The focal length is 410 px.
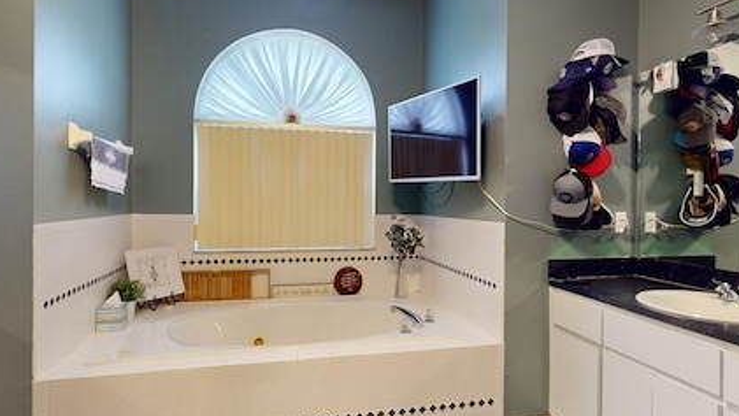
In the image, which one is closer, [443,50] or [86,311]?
[86,311]

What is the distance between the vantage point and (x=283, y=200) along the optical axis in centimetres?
303

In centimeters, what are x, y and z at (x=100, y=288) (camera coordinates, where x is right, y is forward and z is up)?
(-148, 227, -45)

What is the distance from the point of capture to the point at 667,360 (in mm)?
1517

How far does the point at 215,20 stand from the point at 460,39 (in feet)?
5.58

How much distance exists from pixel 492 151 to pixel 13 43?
2.17 meters

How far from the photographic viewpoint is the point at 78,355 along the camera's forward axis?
1873mm

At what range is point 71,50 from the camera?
1.88 meters

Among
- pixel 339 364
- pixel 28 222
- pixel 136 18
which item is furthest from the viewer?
pixel 136 18

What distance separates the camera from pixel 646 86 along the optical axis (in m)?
2.20

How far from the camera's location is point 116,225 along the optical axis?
2.47 meters

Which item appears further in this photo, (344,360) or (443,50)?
(443,50)

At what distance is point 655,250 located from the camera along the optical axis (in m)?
2.23

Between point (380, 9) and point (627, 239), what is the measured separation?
7.65ft

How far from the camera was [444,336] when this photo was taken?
7.24 ft

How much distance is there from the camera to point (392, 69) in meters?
3.18

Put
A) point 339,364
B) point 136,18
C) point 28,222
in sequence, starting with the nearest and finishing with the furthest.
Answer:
point 28,222, point 339,364, point 136,18

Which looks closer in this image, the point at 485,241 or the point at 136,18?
the point at 485,241

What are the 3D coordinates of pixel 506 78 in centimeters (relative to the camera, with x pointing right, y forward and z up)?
(71, 211, 67)

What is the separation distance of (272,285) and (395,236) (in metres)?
0.97

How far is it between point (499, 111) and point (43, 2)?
2.09 metres

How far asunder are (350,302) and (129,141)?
1.85m

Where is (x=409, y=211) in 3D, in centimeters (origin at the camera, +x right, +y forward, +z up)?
(32, 324, -3)
